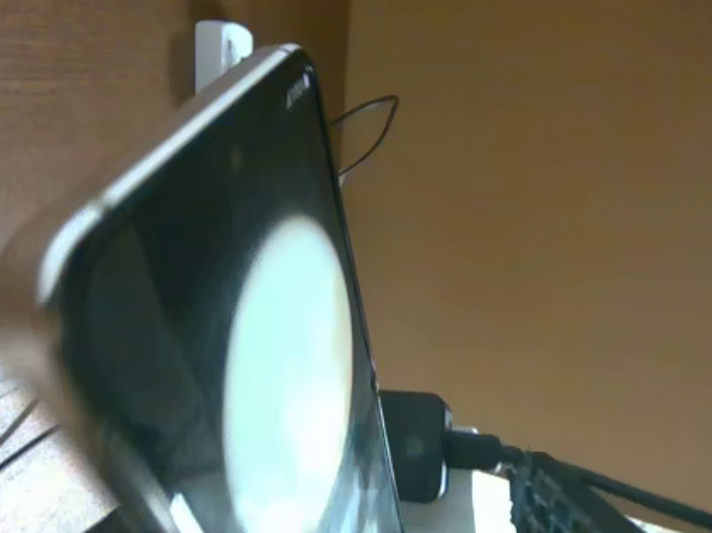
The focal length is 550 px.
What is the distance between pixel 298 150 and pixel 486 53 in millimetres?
756

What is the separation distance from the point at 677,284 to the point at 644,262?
5.4cm

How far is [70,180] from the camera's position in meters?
0.357

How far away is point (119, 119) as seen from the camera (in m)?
0.390

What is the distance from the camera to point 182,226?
6.1 cm

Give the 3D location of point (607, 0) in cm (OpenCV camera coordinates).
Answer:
(32.6, -34.5, 70.4)

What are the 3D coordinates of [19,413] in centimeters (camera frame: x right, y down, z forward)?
(-20.6, 9.0, 34.5)

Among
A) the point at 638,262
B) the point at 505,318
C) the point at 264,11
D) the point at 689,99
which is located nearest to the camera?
the point at 264,11

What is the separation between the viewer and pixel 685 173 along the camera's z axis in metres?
0.715

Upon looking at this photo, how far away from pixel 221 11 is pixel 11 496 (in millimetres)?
404

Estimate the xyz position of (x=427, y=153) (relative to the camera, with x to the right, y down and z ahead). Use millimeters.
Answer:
(107, -167, 821)

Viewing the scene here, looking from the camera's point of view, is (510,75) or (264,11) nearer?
(264,11)

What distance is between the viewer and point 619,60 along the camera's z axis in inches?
28.09

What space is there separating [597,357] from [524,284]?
0.155m

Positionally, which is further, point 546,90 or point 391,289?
point 391,289

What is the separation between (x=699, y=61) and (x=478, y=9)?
29.4cm

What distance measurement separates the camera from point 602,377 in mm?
810

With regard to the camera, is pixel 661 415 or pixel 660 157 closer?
pixel 660 157

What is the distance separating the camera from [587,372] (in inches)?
32.10

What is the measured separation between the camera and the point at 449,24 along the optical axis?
2.545 ft

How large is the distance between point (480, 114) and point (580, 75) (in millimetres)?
141

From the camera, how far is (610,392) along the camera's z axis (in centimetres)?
81.1

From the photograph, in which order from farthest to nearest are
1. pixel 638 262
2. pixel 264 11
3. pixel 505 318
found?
1. pixel 505 318
2. pixel 638 262
3. pixel 264 11
